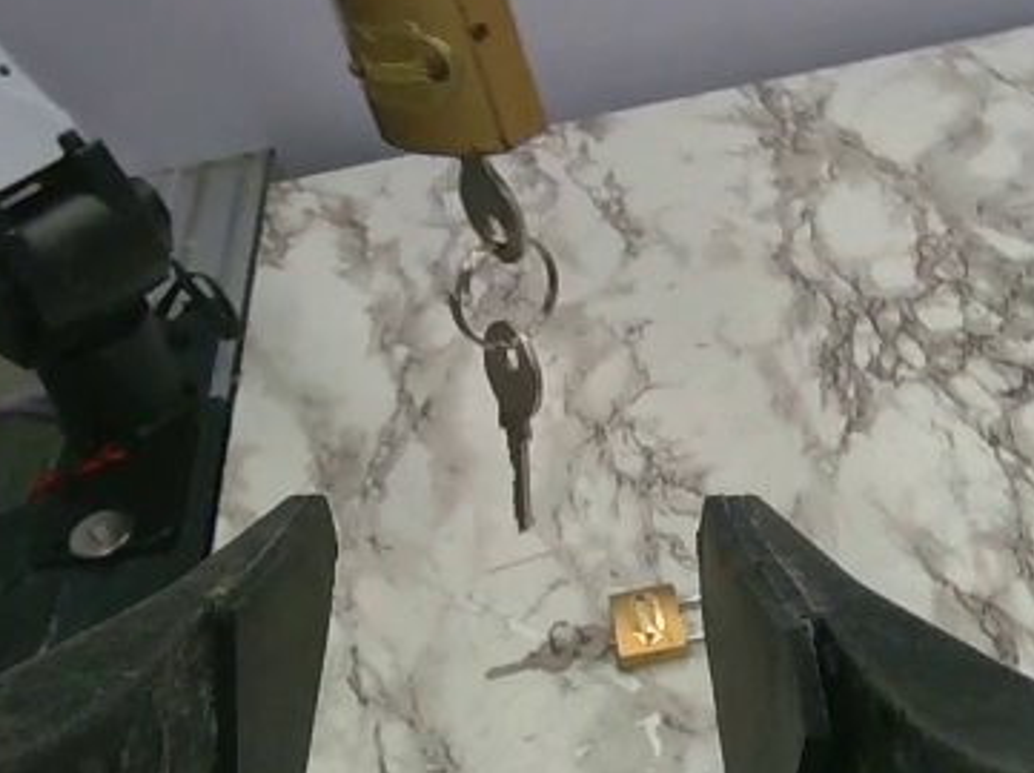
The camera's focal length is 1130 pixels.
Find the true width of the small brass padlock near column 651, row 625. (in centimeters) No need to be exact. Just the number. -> 3
